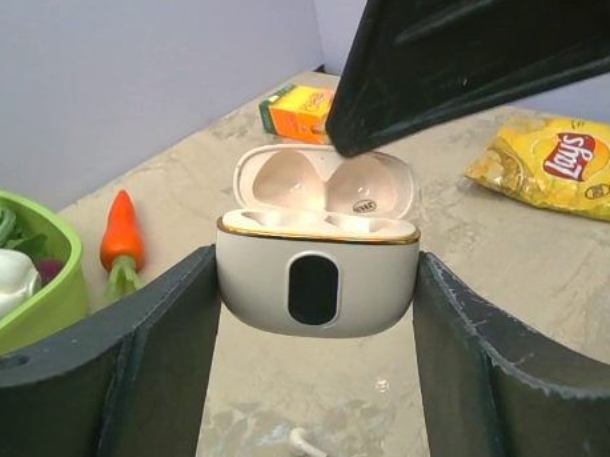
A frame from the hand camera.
[INFO] required jaw opening for the cream-white charging case at <317, 253>: 5.1 cm
